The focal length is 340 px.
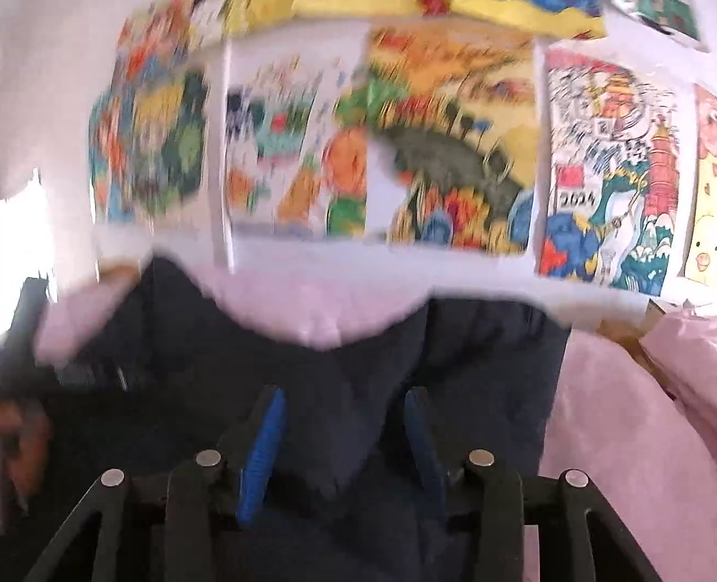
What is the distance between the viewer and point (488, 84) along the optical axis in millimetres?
397

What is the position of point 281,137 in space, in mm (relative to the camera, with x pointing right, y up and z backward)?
(-128, 261, -512)

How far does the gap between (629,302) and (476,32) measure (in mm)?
496

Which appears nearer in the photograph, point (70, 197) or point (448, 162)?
point (448, 162)

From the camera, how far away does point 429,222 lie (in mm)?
503

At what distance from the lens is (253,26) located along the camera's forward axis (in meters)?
0.428

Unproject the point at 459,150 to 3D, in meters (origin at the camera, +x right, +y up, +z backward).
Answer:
(0.149, 0.209, -0.447)

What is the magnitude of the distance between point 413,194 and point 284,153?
22.4cm

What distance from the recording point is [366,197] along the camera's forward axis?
1.685 feet

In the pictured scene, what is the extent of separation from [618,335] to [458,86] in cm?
43.6

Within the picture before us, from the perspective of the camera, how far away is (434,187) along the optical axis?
0.479 meters

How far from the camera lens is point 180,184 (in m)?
0.599

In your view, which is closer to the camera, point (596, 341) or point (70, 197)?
point (596, 341)

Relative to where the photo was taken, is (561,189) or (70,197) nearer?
(561,189)

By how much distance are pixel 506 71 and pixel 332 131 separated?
29.1cm

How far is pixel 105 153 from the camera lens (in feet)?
2.102

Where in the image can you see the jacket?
(350, 375)

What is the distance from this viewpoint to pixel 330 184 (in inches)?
20.40
